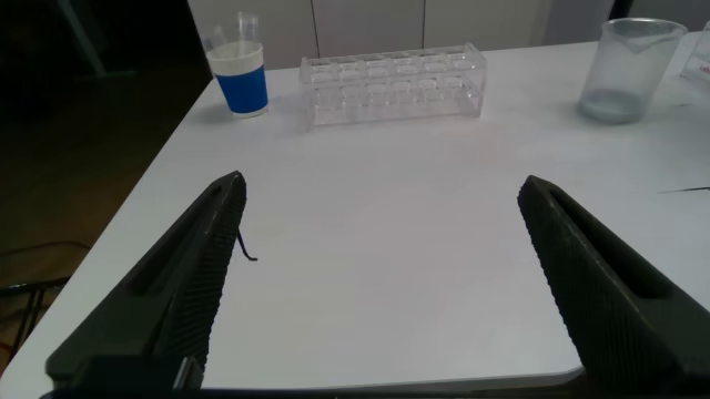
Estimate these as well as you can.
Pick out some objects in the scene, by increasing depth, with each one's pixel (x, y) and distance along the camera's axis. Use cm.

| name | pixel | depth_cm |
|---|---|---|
| clear plastic beaker | [634, 54] | 39.0 |
| clear plastic container | [447, 80] | 46.3 |
| clear plastic beaker | [234, 49] | 50.3 |

